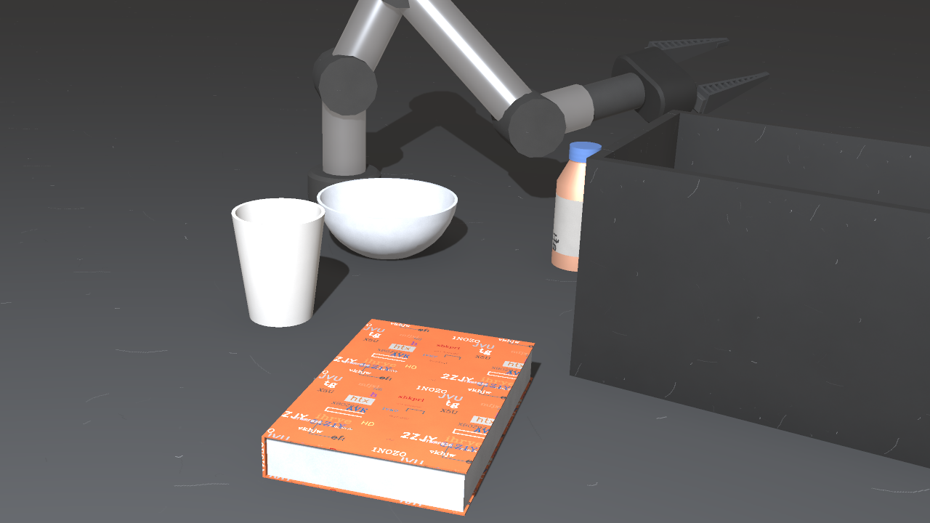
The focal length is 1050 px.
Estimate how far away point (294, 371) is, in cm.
78.9
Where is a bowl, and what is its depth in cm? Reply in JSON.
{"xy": [387, 205], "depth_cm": 109.4}
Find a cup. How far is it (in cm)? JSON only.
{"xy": [279, 258], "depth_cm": 83.5}
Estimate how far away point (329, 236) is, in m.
1.08
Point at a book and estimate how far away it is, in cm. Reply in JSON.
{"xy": [403, 416], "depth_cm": 67.0}
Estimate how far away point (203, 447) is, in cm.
68.2
